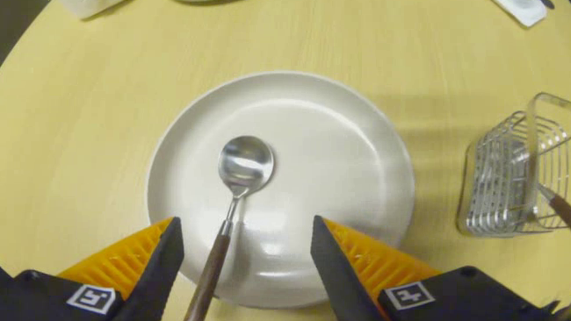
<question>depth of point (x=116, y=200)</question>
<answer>It's about 260 mm away.</answer>
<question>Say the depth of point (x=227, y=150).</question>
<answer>Estimated at 241 mm.</answer>
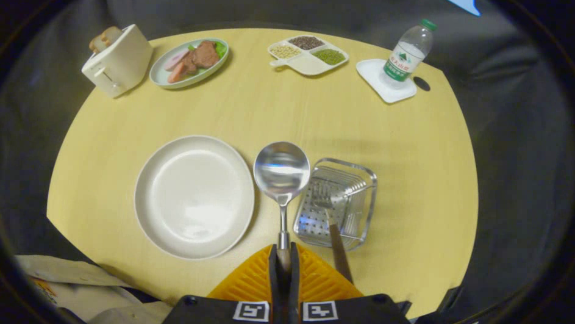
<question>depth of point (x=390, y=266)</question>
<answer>It's about 259 mm away.</answer>
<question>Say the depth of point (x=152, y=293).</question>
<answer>Estimated at 231 mm.</answer>
